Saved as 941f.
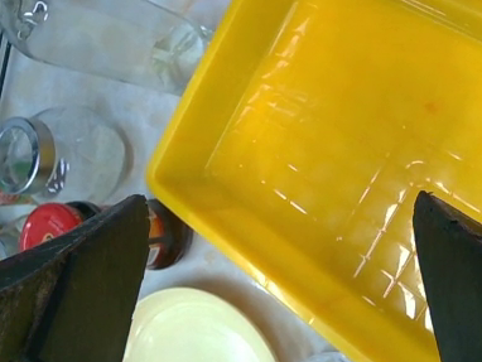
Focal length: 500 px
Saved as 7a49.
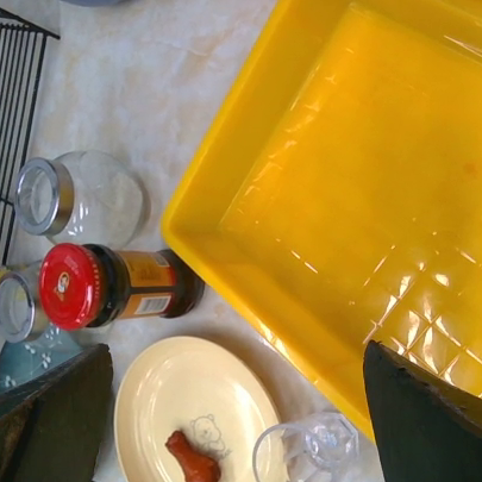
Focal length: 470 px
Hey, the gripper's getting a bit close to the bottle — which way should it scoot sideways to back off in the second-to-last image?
Right.
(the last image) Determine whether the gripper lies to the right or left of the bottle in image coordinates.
Right.
